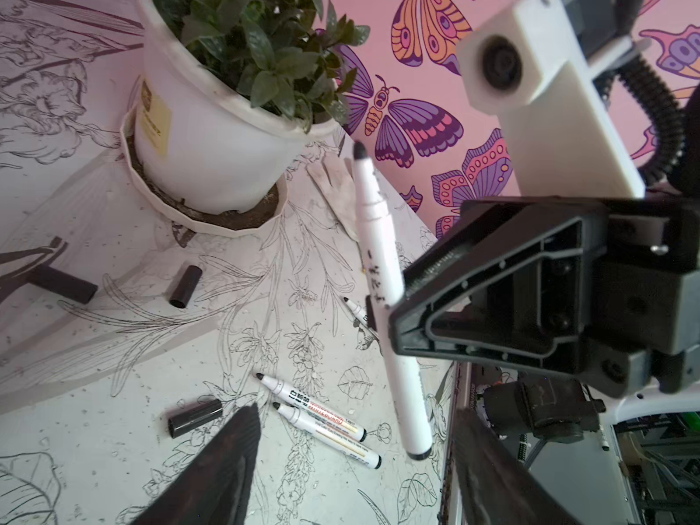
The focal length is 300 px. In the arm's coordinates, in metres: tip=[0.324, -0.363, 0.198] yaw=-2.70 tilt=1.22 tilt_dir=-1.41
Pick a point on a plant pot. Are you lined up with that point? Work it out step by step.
Plant pot: at (206, 136)
Where the gripper would land, going straight down: (193, 471)
Offset right in the image ≈ -0.076 m (as if seen from straight overhead; perspective puts the point's pixel right of the landing spot)
Offset up in the image ≈ 0.188 m
Image right, in the arm's axes = (cos(yaw), sin(yaw)) = (cos(-2.70), sin(-2.70)) = (-0.904, -0.427)
Image up, in the arm's axes = (-sin(yaw), cos(yaw)) = (0.427, -0.904)
Move = offset right · image right + offset up · image up = -0.076 · (-0.904, -0.427) + 0.188 · (0.427, -0.904) = (0.149, -0.137) m
New position = tip + move = (0.324, -0.363) + (0.149, -0.137) = (0.473, -0.500) m
Length of the move = √(0.149² + (-0.137)²) = 0.202 m
Lined up (within 0.02 m)? 0.202 ≥ 0.02, so no
